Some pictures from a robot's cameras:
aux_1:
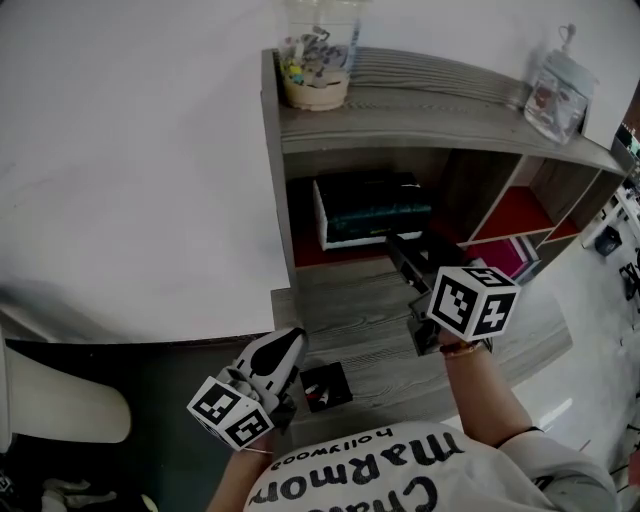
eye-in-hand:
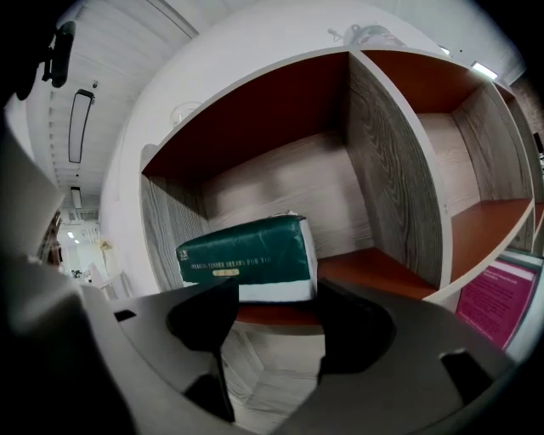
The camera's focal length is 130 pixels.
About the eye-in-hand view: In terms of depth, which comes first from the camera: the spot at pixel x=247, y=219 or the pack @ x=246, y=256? pack @ x=246, y=256
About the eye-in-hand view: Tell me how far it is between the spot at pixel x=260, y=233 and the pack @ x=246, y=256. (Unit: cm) 2.4
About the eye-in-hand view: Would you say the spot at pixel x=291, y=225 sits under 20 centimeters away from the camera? yes
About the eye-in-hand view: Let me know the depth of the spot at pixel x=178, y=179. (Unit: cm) 20.7
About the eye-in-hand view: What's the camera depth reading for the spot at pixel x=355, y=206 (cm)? 17.5
